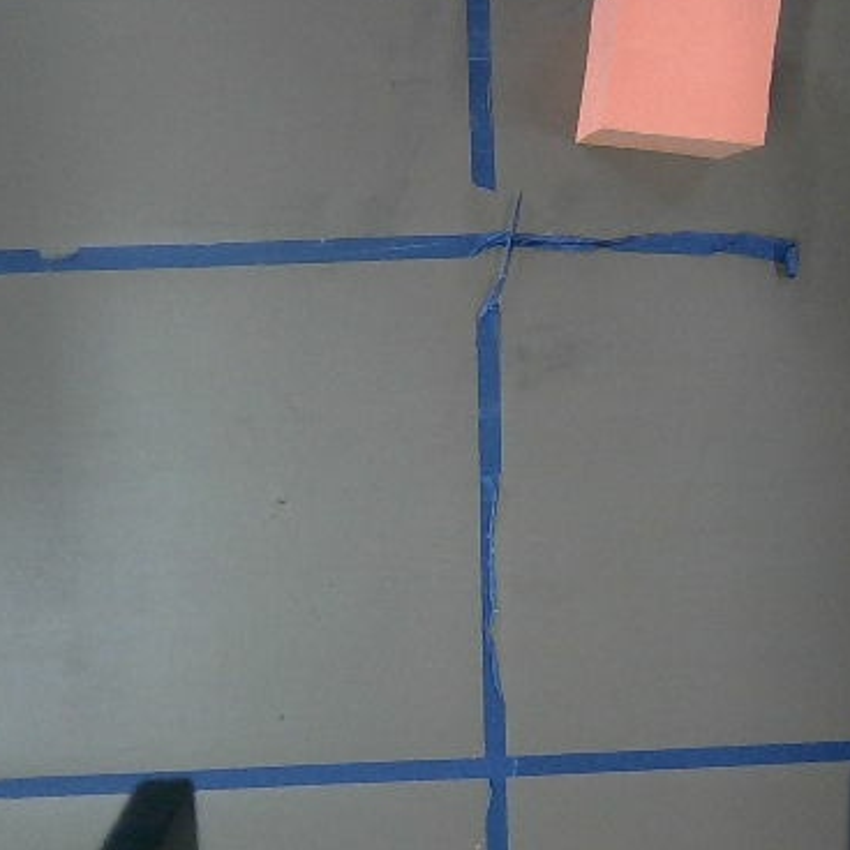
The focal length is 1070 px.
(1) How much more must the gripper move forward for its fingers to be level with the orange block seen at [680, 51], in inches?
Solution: 9.8 in
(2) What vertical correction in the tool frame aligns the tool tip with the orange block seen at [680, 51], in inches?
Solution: 6.5 in up
